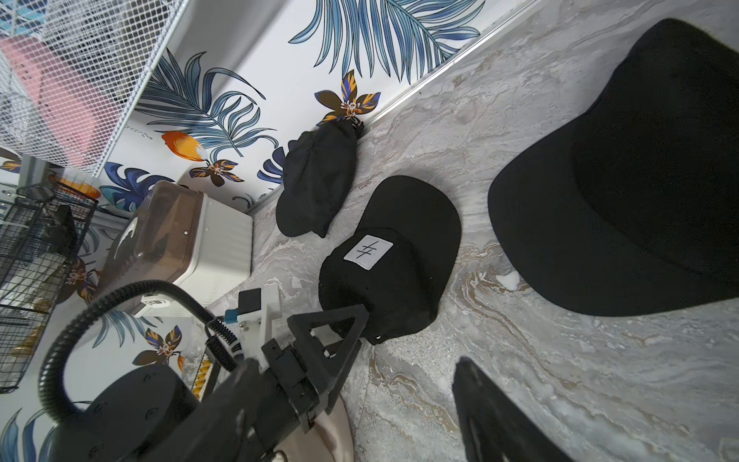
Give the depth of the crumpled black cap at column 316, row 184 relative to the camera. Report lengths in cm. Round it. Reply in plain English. 44cm or so.
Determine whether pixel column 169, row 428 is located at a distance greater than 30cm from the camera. No
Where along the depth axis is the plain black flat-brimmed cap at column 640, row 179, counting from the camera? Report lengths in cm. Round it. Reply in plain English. 19cm, roughly.
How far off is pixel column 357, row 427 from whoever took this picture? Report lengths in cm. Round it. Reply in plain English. Pixel column 357, row 427 sits about 33cm away.
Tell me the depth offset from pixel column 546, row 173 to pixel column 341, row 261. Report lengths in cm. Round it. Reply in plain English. By about 7cm.
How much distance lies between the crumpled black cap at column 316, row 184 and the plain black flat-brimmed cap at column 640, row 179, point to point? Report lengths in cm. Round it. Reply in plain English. It's about 37cm.
